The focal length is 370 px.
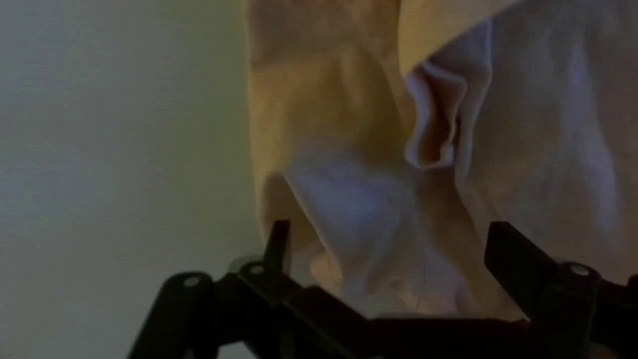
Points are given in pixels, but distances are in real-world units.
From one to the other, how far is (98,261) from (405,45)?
21.9 centimetres

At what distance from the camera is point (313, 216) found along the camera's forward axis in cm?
16.3

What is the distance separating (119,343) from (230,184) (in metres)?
0.165

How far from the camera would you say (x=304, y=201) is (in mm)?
160

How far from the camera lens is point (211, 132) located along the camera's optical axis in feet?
0.608

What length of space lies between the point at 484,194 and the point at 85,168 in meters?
0.206

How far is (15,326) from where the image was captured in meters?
0.259

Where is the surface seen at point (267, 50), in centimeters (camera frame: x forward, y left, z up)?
(15.6, 2.3, 5.6)

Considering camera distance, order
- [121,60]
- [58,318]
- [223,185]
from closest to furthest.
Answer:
1. [121,60]
2. [223,185]
3. [58,318]

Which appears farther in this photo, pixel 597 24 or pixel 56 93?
pixel 56 93

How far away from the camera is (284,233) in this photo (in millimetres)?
142

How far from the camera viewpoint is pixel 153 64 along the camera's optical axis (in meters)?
0.170

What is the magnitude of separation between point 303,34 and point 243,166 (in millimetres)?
75

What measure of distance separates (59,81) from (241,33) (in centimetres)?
9.3

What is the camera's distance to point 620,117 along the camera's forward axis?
0.161 meters

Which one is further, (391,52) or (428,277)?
(428,277)

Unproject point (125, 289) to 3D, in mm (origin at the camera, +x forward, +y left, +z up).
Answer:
(240, 128, -71)

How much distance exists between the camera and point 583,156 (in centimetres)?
16.3

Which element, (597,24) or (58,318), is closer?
(597,24)

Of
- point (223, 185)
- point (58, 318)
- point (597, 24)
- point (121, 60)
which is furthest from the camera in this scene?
point (58, 318)

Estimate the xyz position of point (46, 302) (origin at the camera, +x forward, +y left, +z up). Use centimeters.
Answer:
(24.7, 18.5, -8.2)

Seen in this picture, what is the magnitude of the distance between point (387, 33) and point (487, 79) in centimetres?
4.5

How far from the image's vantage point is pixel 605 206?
16.9 centimetres
